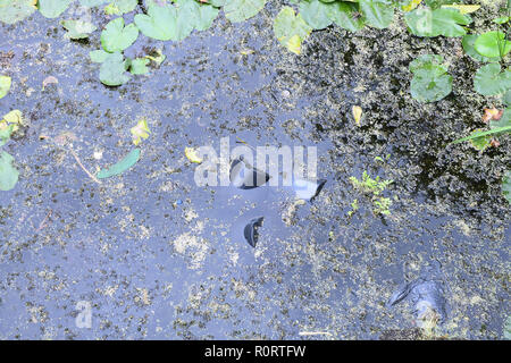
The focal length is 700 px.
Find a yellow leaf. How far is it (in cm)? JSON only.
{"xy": [463, 8], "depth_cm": 319.5}
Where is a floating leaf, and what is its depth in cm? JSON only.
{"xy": [437, 22], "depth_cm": 315.3}
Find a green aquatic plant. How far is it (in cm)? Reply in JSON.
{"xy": [429, 78], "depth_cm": 306.4}
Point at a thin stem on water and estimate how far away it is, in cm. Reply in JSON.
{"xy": [82, 166], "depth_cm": 296.7}
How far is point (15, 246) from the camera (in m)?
2.859
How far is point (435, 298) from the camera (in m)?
2.784
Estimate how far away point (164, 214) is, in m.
2.902
